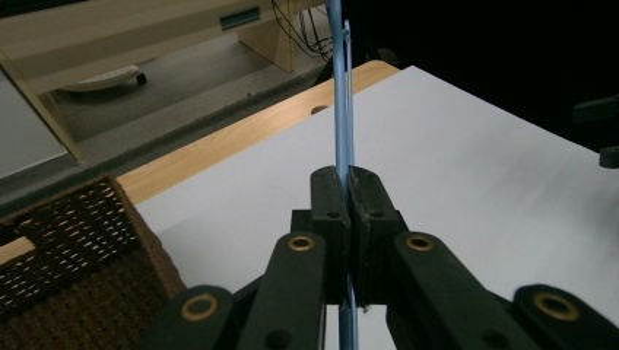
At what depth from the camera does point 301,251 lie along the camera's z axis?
0.230 feet

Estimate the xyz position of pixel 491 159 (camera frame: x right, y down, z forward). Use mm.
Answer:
(290, -25, 504)

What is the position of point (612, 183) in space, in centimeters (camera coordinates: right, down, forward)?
(44.8, 1.1, 46.6)

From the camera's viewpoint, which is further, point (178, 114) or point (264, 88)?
point (264, 88)

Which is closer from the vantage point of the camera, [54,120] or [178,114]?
[54,120]

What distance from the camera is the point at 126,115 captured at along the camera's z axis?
1.545 metres

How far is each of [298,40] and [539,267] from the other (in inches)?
66.53

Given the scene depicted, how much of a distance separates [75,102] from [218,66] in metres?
0.764

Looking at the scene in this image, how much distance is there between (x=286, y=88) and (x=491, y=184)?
1.393 m

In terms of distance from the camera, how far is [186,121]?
1509mm

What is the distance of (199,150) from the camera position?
0.548 m

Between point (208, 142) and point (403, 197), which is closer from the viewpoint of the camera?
point (403, 197)

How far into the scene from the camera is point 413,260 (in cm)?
6.7

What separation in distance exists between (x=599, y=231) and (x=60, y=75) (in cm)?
157.1

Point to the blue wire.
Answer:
[343, 88]

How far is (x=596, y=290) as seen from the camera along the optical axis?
1.177 feet

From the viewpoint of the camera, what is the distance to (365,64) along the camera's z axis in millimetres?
742

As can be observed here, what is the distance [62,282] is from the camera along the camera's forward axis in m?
0.356
